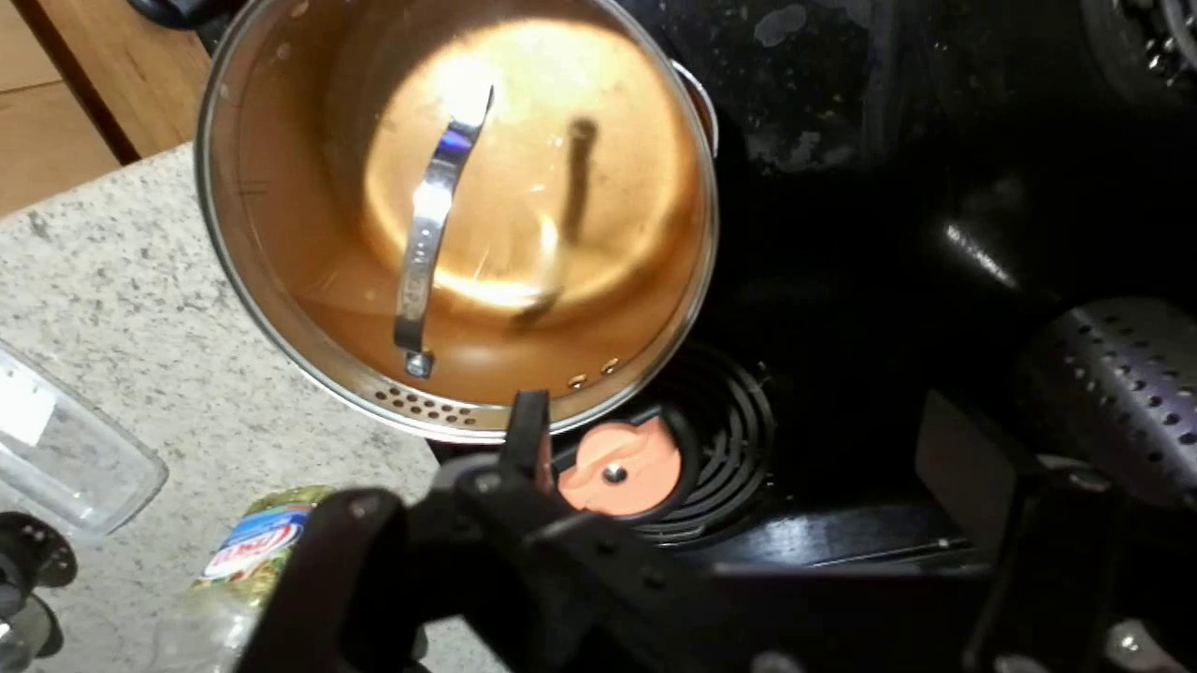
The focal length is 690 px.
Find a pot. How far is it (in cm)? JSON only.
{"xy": [550, 263], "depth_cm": 44.8}
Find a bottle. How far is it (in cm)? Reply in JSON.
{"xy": [206, 627], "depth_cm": 58.1}
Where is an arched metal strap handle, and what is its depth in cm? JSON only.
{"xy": [468, 132], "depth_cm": 25.6}
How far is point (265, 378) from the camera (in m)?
0.599
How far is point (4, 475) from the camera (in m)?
0.673
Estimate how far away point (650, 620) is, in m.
0.079
